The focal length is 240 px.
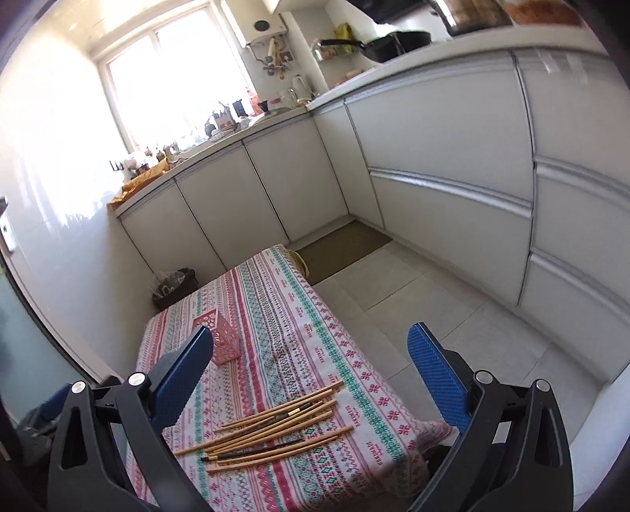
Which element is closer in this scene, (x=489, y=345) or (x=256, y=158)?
(x=489, y=345)

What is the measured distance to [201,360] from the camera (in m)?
0.098

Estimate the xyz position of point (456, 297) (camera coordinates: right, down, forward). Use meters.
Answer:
(0.510, 0.130, 0.738)

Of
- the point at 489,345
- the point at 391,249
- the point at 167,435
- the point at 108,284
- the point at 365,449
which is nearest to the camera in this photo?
the point at 365,449

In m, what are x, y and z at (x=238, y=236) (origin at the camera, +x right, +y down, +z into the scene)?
(-0.395, -0.130, 1.271)

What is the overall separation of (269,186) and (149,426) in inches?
49.86

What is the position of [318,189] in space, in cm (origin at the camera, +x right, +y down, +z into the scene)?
(4.1, -39.4, 131.4)

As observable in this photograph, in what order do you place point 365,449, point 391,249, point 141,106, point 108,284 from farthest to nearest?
point 141,106 → point 391,249 → point 108,284 → point 365,449

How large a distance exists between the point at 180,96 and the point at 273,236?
1362 mm

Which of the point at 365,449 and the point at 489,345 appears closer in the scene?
the point at 365,449

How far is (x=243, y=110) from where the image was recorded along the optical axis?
1.426 metres

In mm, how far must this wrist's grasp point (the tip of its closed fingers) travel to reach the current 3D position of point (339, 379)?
281

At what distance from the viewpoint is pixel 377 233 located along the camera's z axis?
4.195ft

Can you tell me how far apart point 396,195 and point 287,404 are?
808 mm

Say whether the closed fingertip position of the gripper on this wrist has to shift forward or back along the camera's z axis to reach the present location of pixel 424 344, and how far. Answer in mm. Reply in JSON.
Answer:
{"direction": "back", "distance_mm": 34}

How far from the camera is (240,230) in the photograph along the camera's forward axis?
126.2 centimetres

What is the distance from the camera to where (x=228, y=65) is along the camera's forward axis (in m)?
1.336

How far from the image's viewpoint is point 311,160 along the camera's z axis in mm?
1235

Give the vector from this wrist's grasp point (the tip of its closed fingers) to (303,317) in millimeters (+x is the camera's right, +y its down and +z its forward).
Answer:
(-18, 87, 385)

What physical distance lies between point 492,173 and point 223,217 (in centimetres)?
118.0

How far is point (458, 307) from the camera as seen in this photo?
701 millimetres

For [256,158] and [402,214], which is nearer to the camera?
[402,214]

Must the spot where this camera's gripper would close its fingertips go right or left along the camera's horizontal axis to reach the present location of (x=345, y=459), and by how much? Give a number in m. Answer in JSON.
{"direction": "right", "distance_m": 0.045}

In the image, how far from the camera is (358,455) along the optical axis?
0.238m

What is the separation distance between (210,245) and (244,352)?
891 millimetres

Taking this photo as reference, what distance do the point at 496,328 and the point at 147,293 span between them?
4.820 feet

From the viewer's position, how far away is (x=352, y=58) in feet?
3.887
